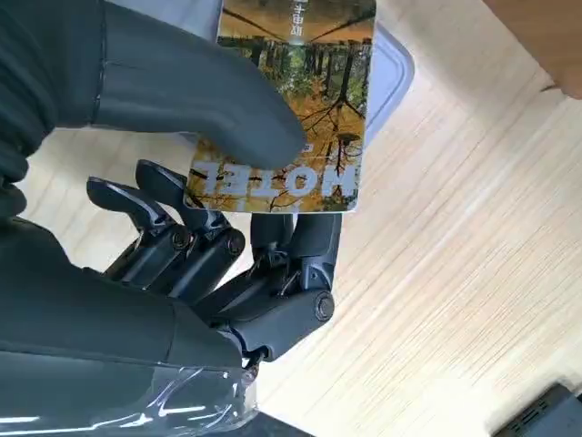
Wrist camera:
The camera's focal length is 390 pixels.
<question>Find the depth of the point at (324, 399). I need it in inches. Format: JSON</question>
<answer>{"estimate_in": 11}</answer>
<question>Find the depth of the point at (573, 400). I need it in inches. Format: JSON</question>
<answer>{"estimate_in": 11}</answer>
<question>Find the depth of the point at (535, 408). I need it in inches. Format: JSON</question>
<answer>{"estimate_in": 12}</answer>
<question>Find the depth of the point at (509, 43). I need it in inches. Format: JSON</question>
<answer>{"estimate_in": 8}</answer>
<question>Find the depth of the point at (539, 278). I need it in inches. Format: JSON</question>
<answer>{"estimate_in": 10}</answer>
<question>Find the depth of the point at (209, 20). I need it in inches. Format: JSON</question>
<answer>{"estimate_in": 7}</answer>
